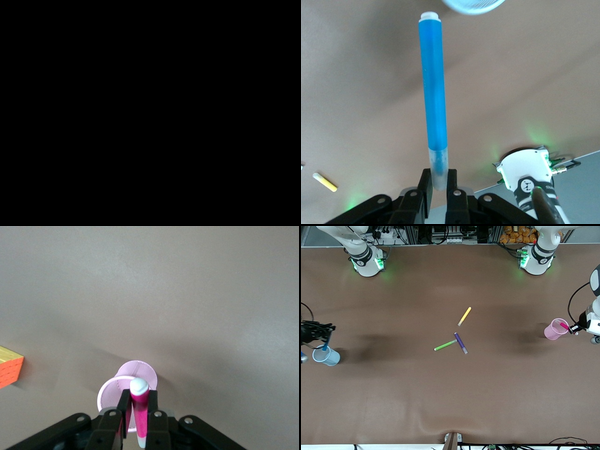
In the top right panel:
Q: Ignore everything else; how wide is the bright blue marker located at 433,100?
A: approx. 14mm
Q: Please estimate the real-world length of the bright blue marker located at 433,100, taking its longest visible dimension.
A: approx. 134mm
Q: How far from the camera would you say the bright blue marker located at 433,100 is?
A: approx. 124mm
